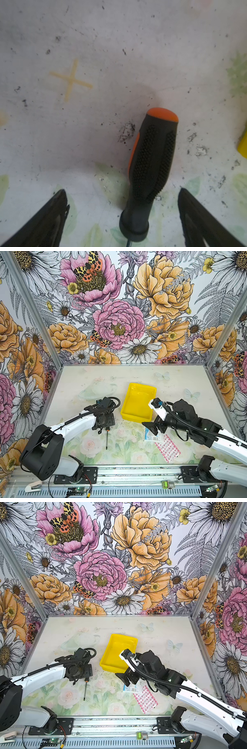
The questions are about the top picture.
Aligning the TCP with the screwdriver at (151, 162) requires a shift to the right.
